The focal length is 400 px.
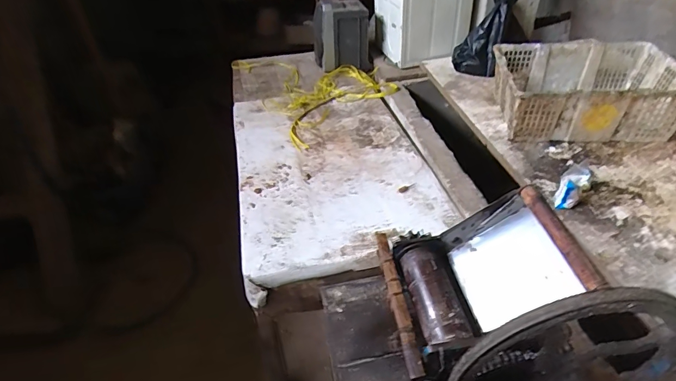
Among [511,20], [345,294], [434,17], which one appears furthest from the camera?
[434,17]

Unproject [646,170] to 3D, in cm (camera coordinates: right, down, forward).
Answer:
(79.6, -5.1, 103.3)

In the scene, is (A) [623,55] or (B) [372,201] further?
(A) [623,55]

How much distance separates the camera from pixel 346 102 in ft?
4.962

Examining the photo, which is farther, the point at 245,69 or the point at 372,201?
the point at 245,69

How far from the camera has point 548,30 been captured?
6.076 feet

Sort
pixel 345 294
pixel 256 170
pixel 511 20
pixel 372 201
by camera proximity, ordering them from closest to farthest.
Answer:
pixel 345 294 → pixel 372 201 → pixel 256 170 → pixel 511 20

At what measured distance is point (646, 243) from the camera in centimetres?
83.9

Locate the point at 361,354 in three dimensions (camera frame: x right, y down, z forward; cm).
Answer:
(4.1, 29.3, 71.1)

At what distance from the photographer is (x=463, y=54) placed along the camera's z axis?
1.503 meters

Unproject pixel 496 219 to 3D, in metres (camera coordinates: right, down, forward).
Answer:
(0.223, 0.042, 0.565)

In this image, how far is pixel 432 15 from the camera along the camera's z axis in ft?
5.115

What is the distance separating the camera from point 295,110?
1.477 m

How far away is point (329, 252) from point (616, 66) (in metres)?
1.124

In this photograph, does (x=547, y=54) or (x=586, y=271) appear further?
(x=547, y=54)

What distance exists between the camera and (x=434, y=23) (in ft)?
5.184

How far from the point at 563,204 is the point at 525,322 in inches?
26.58

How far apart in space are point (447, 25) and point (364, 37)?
0.374 m

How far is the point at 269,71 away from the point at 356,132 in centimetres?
66.5

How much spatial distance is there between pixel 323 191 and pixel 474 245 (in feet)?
1.916

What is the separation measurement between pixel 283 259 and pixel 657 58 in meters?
1.262

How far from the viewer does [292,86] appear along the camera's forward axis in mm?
1605

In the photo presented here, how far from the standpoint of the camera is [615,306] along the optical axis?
354 mm
